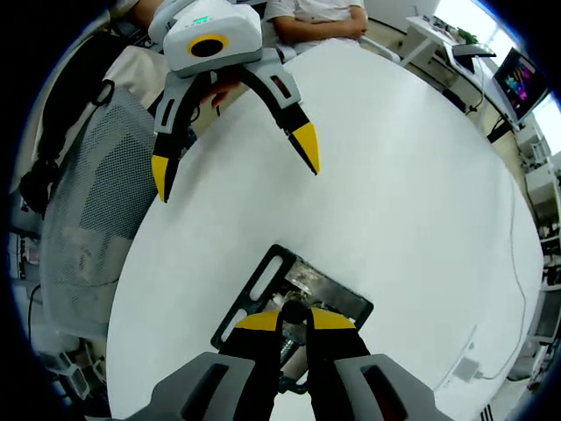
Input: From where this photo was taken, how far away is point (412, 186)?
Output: ~8.4 in
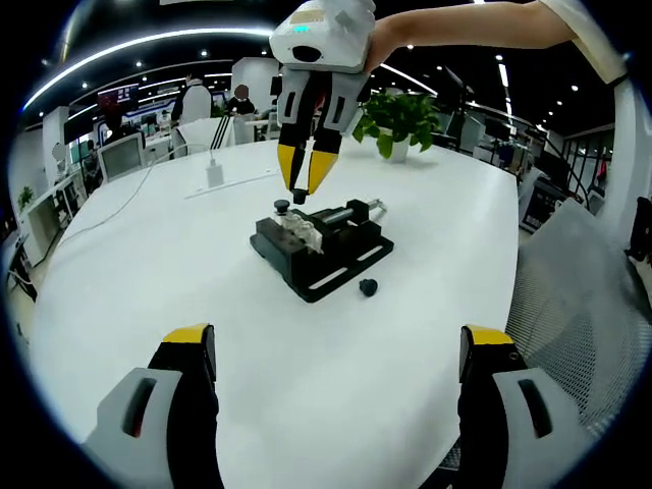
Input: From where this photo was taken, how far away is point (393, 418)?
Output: ~4.4 in
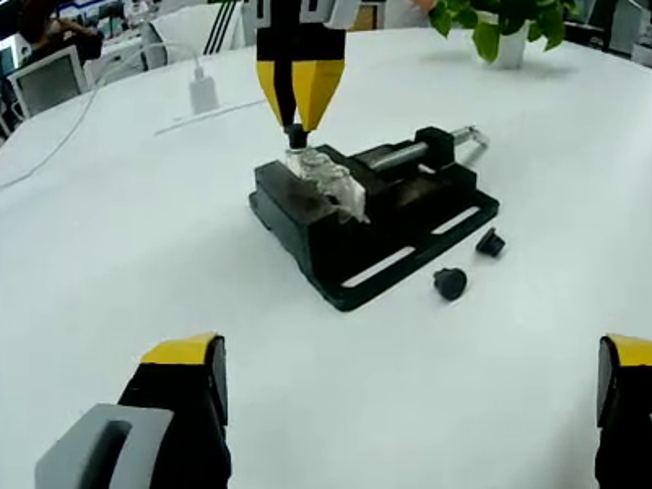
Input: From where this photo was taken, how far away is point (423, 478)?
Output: ~4.5 in
